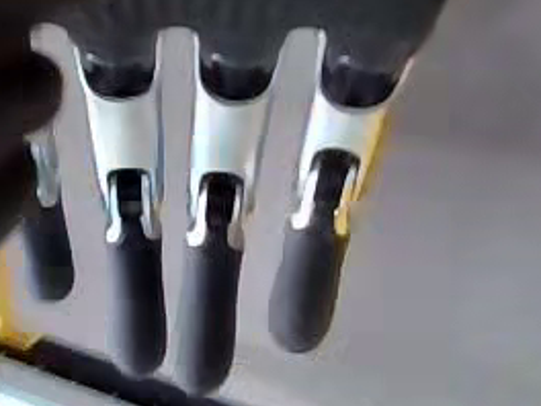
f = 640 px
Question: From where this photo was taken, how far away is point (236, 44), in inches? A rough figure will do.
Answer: 5 inches

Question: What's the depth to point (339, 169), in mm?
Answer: 149 millimetres

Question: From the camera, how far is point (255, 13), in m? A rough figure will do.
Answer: 0.11 metres

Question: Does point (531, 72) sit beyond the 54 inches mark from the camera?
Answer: No

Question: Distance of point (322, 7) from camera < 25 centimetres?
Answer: Yes

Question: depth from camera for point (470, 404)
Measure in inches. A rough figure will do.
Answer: 30 inches

